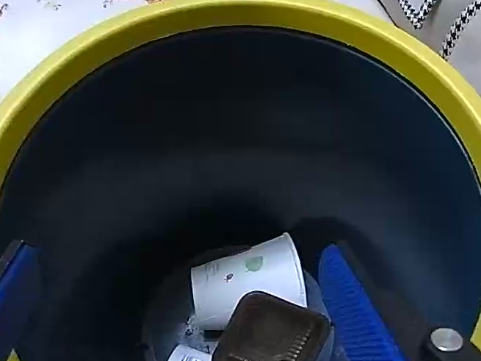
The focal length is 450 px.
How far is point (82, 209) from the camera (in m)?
0.250
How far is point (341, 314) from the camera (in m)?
0.098
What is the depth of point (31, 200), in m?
0.205
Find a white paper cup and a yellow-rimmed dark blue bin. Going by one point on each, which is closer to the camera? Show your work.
White paper cup: at (269, 267), depth ≈ 32.4 cm
Yellow-rimmed dark blue bin: at (191, 127), depth ≈ 26.6 cm
Comparison: 26.6 < 32.4
Closer to the camera: yellow-rimmed dark blue bin
